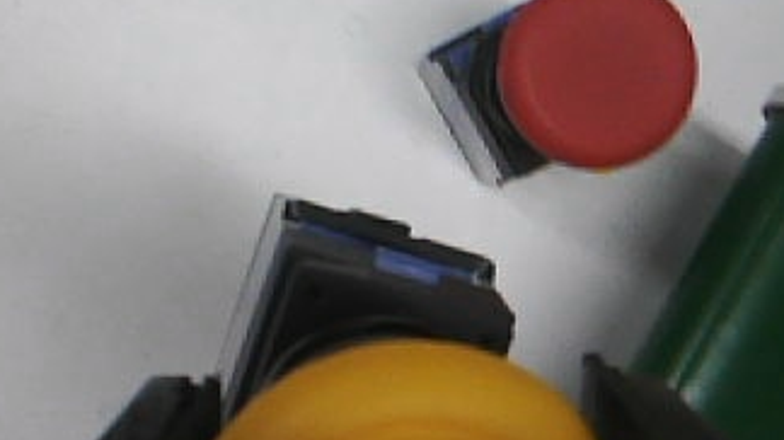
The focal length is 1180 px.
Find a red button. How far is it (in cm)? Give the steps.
Position in the image: (598, 61)
Edges: (499, 71), (695, 71)
Apparent size = 695 - 499 = 196 px
Real size ≈ 3.8 cm
Depth = focal length * real size / apparent size = 1180 * 3.8 / 196 = 22.9 cm
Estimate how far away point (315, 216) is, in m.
0.154
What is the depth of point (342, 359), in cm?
10.8
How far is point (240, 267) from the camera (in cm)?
28.4
